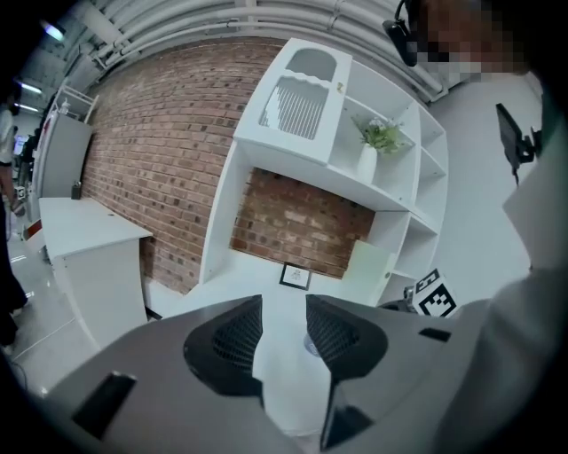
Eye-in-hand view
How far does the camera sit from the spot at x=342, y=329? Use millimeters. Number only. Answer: 63
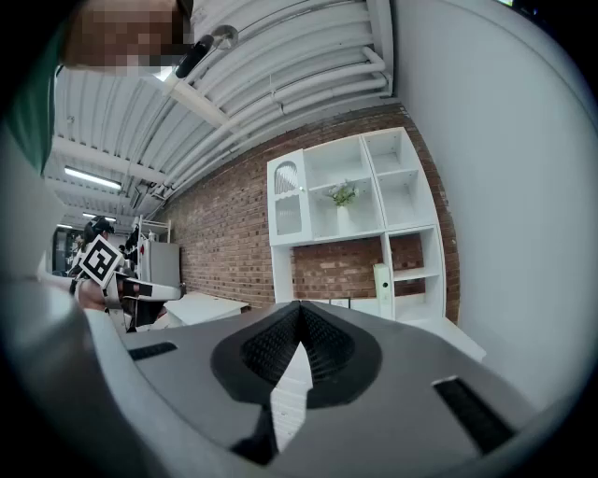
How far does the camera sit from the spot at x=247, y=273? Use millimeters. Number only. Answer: 1420
